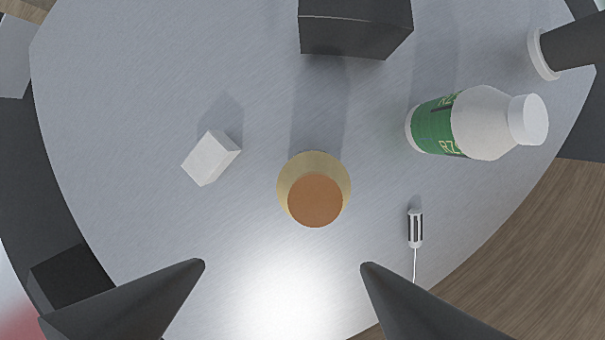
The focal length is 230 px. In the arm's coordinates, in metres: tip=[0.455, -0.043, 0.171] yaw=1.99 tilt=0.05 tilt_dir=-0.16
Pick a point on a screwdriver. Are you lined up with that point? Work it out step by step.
Screwdriver: at (415, 232)
Where the gripper would land: (296, 197)
Error right in the image ~ 0.128 m
Error up in the image ~ -0.036 m
Image right, in the arm's axes = (cos(yaw), sin(yaw)) = (cos(1.99), sin(1.99)) = (-0.407, 0.913)
Image up, in the arm's axes = (-sin(yaw), cos(yaw)) = (-0.913, -0.407)
Move = error right * image right + error up * image up = 0.128 * (-0.407, 0.913) + (-0.036) * (-0.913, -0.407) = (-0.019, 0.132) m
New position = tip + move = (0.455, -0.043) + (-0.019, 0.132) = (0.436, 0.089) m
Distance to move = sqrt((-0.019)**2 + 0.132**2) = 0.133 m
Lined up (within 0.02 m)? 0.133 >= 0.02, so no
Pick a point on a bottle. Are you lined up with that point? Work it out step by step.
Bottle: at (313, 189)
Where the gripper would land: (296, 197)
Error right in the image ~ 0.015 m
Error up in the image ~ 0.032 m
Image right, in the arm's axes = (cos(yaw), sin(yaw)) = (cos(1.99), sin(1.99)) = (-0.407, 0.913)
Image up, in the arm's axes = (-sin(yaw), cos(yaw)) = (-0.913, -0.407)
Move = error right * image right + error up * image up = 0.015 * (-0.407, 0.913) + 0.032 * (-0.913, -0.407) = (-0.035, 0.001) m
New position = tip + move = (0.455, -0.043) + (-0.035, 0.001) = (0.420, -0.042) m
Distance to move = sqrt((-0.035)**2 + 0.001**2) = 0.035 m
Lined up (within 0.02 m)? 0.035 >= 0.02, so no
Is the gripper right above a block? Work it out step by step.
Block: at (210, 157)
Where the gripper would land: (296, 197)
Error right in the image ~ -0.076 m
Error up in the image ~ 0.045 m
Image right, in the arm's axes = (cos(yaw), sin(yaw)) = (cos(1.99), sin(1.99)) = (-0.407, 0.913)
Image up, in the arm's axes = (-sin(yaw), cos(yaw)) = (-0.913, -0.407)
Move = error right * image right + error up * image up = -0.076 * (-0.407, 0.913) + 0.045 * (-0.913, -0.407) = (-0.010, -0.088) m
New position = tip + move = (0.455, -0.043) + (-0.010, -0.088) = (0.445, -0.131) m
Distance to move = sqrt((-0.010)**2 + (-0.088)**2) = 0.089 m
Lined up (within 0.02 m)? 0.089 >= 0.02, so no
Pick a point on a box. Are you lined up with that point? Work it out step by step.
Box: at (354, 26)
Where the gripper would land: (296, 197)
Error right in the image ~ 0.048 m
Error up in the image ~ 0.149 m
Image right, in the arm's axes = (cos(yaw), sin(yaw)) = (cos(1.99), sin(1.99)) = (-0.407, 0.913)
Image up, in the arm's axes = (-sin(yaw), cos(yaw)) = (-0.913, -0.407)
Move = error right * image right + error up * image up = 0.048 * (-0.407, 0.913) + 0.149 * (-0.913, -0.407) = (-0.156, -0.017) m
New position = tip + move = (0.455, -0.043) + (-0.156, -0.017) = (0.299, -0.060) m
Distance to move = sqrt((-0.156)**2 + (-0.017)**2) = 0.157 m
Lined up (within 0.02 m)? 0.157 >= 0.02, so no
